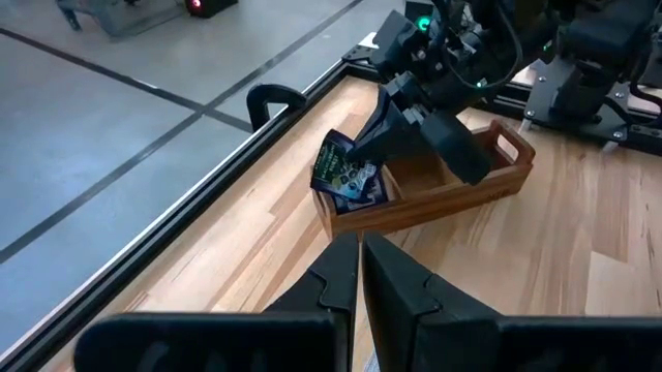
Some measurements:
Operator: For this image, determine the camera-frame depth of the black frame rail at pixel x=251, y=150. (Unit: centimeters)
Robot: 46.6 cm
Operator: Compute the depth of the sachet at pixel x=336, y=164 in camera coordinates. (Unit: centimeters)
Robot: 34.4 cm
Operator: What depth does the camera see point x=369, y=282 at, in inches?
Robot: 3.6 in
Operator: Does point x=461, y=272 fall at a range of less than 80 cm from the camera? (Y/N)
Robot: Y
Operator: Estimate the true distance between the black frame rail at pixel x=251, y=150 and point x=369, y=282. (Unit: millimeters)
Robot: 403 mm
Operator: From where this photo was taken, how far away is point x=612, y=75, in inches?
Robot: 16.6 in
